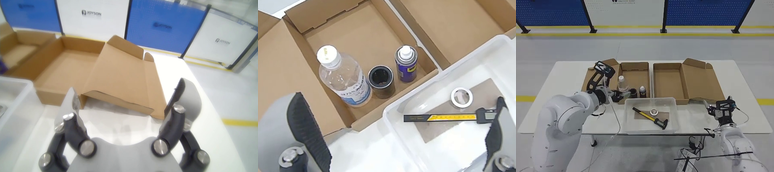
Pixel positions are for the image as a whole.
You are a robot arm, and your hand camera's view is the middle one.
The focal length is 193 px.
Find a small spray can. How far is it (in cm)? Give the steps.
Location: (406, 68)
Edges: (396, 64), (416, 64)
Apparent span = 416 - 396 = 20 px
Real span ~ 3.9 cm
Distance from the camera = focal length * real span / apparent span = 193 * 3.9 / 20 = 37.6 cm
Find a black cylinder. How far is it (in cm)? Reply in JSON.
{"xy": [382, 80], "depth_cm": 41.0}
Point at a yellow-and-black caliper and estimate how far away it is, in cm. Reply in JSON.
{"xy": [447, 117], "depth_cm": 42.3}
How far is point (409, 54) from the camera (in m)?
0.356
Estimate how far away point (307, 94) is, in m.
0.385
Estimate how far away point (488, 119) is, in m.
0.417
